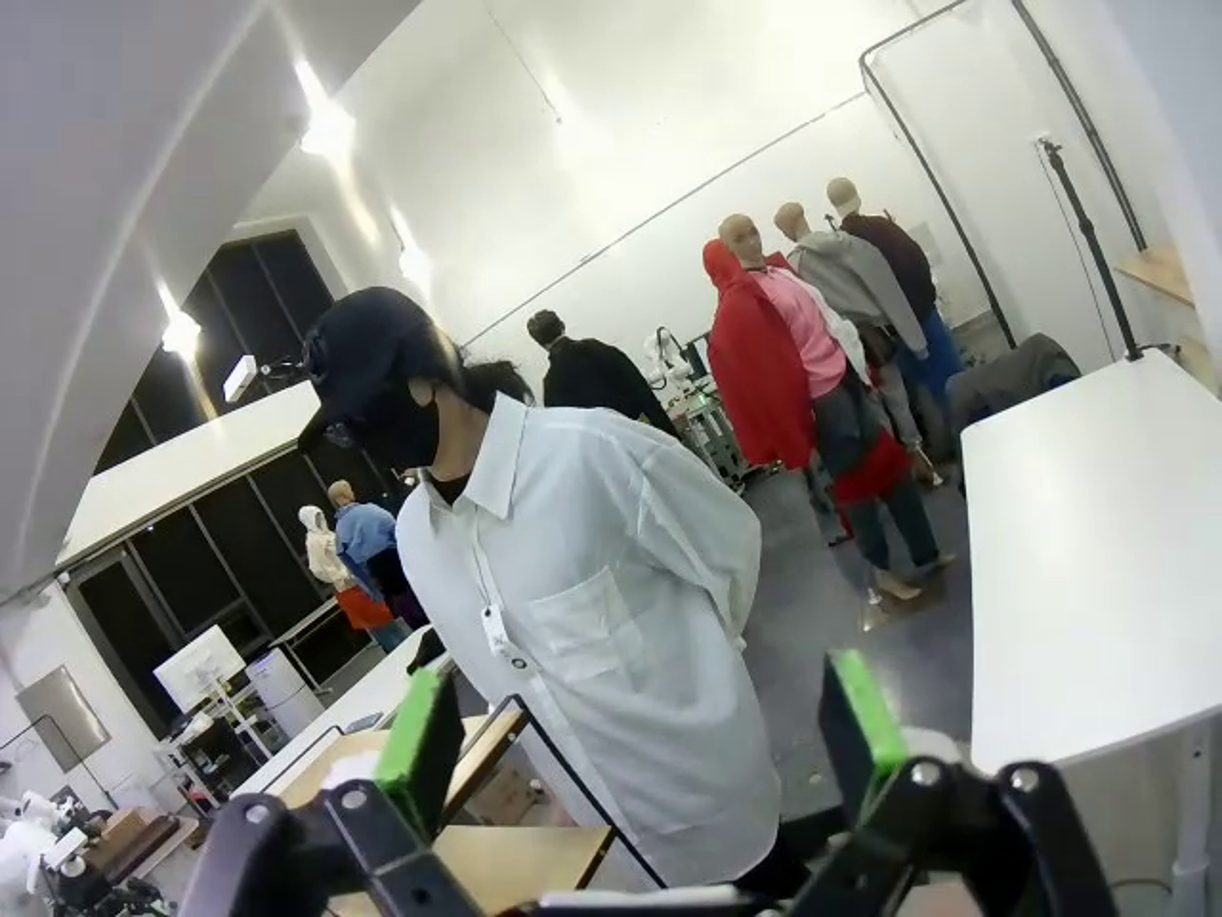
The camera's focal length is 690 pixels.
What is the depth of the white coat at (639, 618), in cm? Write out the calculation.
True size ≈ 40.7 cm
Endpoints: (538, 719), (749, 510)
Size in the image = √((749 - 538)² + (719 - 510)²) = 297 px
Distance = focal length × true size / size in the image = 690 × 40.7 / 297 = 94.6 cm
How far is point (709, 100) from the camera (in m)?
4.461
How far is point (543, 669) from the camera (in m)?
0.898
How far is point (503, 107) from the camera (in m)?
4.998
